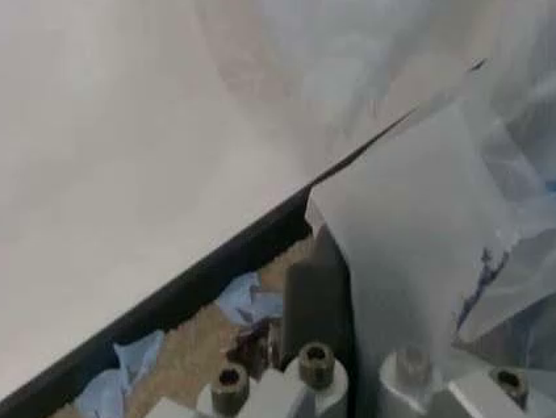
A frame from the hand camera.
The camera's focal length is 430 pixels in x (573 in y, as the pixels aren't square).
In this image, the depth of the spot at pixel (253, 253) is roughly 0.45 metres.
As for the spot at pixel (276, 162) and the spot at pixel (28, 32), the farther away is the spot at pixel (276, 162).
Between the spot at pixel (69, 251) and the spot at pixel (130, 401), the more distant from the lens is the spot at pixel (130, 401).
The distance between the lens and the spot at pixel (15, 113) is 0.30 metres.
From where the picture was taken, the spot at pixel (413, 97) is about 0.44 metres away.
